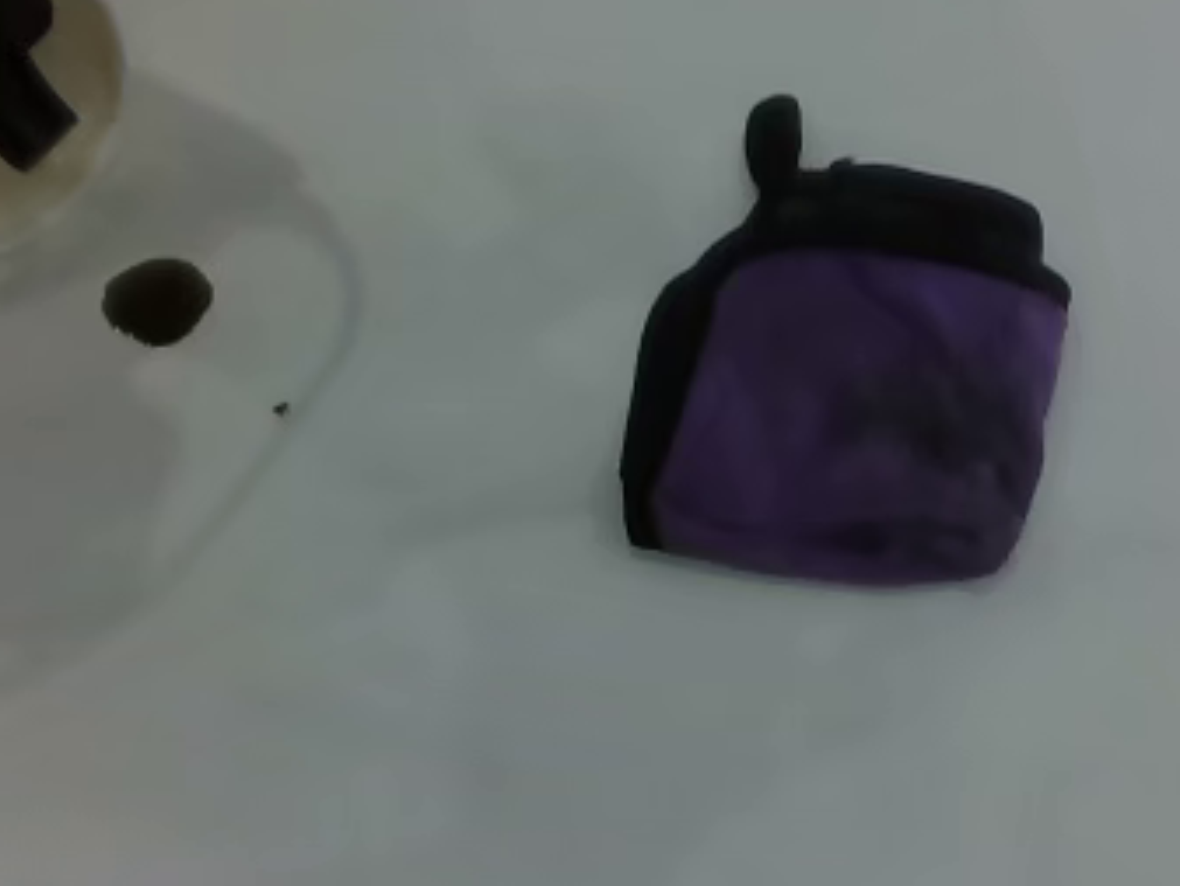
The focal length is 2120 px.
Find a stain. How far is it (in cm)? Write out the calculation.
Pixel: (155, 302)
Edge pixels: (103, 302), (211, 302)
Size in pixels = 211 - 103 = 108 px
Physical size ≈ 3.1 cm
Distance = focal length * physical size / size in pixels = 2120 * 3.1 / 108 = 60.9 cm
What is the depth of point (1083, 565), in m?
0.548
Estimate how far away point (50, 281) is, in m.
0.618
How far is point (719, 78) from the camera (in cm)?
64.8
